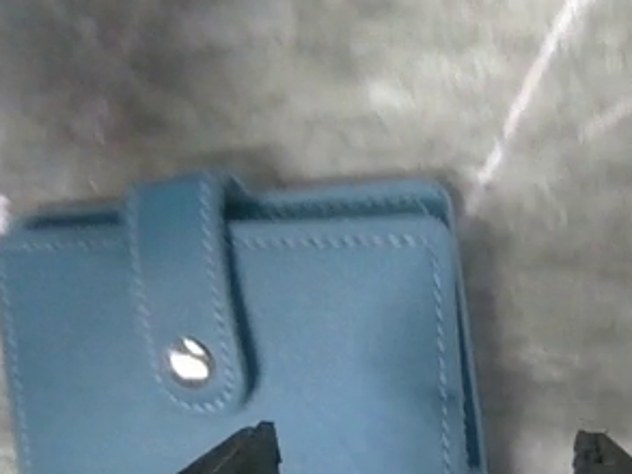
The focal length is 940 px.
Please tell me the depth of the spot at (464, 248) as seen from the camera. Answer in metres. ~0.177 metres.
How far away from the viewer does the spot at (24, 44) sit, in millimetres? ~214 millimetres.
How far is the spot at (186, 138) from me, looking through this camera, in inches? ~7.9 inches.
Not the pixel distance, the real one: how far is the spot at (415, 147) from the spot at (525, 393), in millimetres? ~51 millimetres.
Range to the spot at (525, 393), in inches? ~6.9 inches.
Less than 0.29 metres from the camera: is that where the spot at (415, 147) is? Yes.
